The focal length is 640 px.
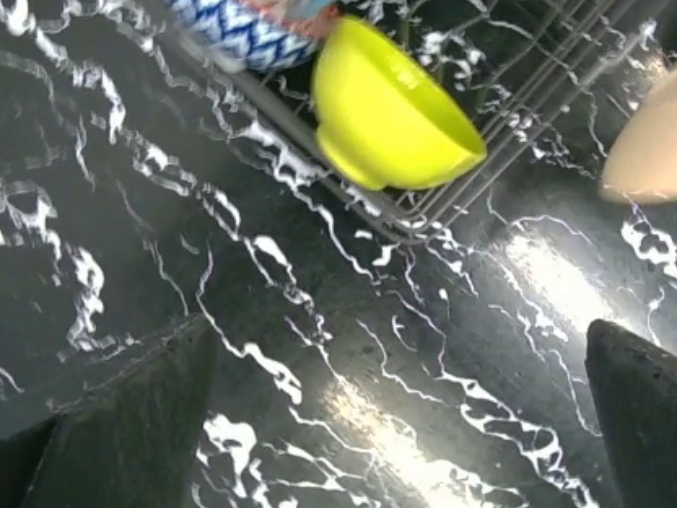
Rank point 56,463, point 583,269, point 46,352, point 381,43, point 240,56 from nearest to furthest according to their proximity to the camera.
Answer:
point 56,463, point 240,56, point 381,43, point 583,269, point 46,352

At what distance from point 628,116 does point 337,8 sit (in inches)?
8.60

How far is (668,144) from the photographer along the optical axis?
225 mm

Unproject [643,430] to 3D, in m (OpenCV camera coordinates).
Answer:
(0.055, 0.032, 0.108)

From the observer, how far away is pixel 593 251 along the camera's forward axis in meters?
0.426

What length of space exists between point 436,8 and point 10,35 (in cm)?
29.8

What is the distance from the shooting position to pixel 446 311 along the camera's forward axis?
1.424 ft

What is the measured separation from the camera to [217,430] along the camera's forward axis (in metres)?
0.446

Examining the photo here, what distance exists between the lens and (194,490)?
44.6 centimetres

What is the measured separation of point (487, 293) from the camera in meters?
0.432

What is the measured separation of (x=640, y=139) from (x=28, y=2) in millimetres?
423

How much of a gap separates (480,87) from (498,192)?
0.075m

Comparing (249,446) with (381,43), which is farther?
(249,446)

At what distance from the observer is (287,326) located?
0.443 metres

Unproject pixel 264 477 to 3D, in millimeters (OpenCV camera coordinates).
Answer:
(-50, 153, 442)

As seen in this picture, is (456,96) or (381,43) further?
(456,96)

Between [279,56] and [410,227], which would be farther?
[410,227]

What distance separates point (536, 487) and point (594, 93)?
27.8cm

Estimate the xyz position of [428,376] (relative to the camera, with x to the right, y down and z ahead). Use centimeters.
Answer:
(6.3, 8.5, 43.4)

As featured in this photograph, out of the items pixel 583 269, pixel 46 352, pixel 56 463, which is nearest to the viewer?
pixel 56 463

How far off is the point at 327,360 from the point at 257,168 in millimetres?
141

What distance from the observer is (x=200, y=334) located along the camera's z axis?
142 millimetres

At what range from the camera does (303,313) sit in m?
0.442
